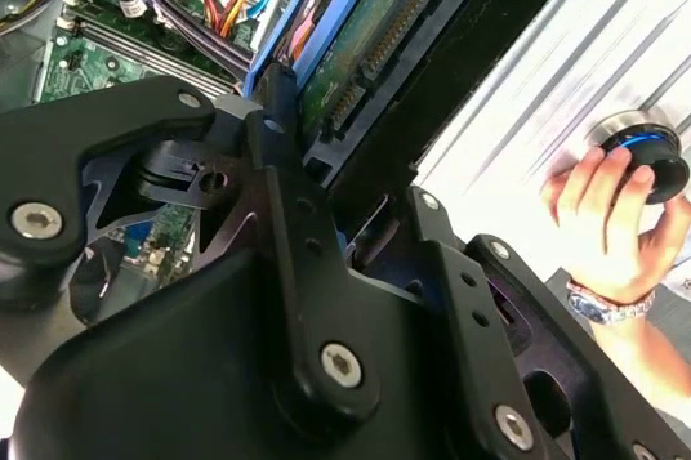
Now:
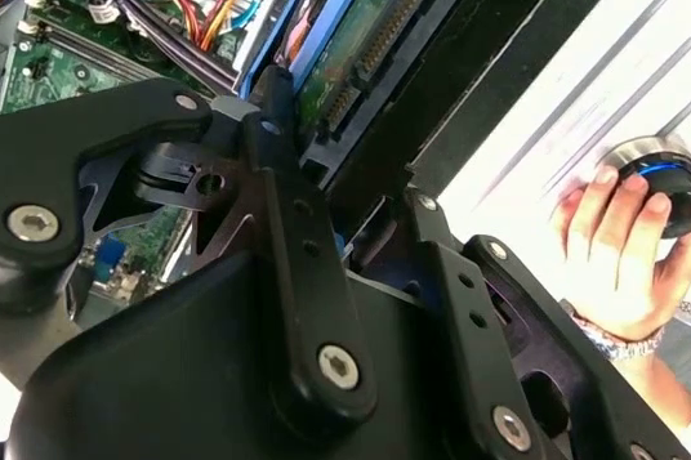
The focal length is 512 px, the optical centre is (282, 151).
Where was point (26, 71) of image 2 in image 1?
[62, 63]
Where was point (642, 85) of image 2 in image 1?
[624, 63]
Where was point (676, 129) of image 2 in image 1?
[657, 102]
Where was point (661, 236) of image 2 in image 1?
[646, 201]
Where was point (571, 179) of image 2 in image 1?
[561, 154]
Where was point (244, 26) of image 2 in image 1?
[257, 17]
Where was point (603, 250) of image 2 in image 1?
[591, 216]
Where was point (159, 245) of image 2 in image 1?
[182, 222]
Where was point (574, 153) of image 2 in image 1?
[563, 129]
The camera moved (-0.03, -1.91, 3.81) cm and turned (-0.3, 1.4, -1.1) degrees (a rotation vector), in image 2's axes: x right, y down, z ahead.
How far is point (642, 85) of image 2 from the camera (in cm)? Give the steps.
In image 1: (624, 63)
Lens distortion: small
With the camera's turn undone = (624, 63) rotated by (0.3, -1.4, 1.1) degrees = (608, 68)
Shift in x = 608 − 642 = -34 px
Pixels from centre = 608 − 282 = 326 px
Depth = (focal length × move right − pixels from centre × move ahead) ÷ shift = (512 × (-0.03) − 326 × 3.81) ÷ (-34) = (-15.36 − 1242.06) ÷ (-34) = -1257.42 ÷ (-34) = 37.0 cm
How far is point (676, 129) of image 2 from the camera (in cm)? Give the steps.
In image 1: (657, 102)
Lens distortion: small
With the camera's turn undone = (657, 102) rotated by (0.3, -1.4, 1.1) degrees = (639, 107)
Shift in x = 639 − 676 = -37 px
Pixels from centre = 639 − 282 = 357 px
Depth = (focal length × move right − pixels from centre × move ahead) ÷ shift = (512 × (-0.03) − 357 × 3.81) ÷ (-37) = (-15.36 − 1360.17) ÷ (-37) = -1375.53 ÷ (-37) = 37.2 cm
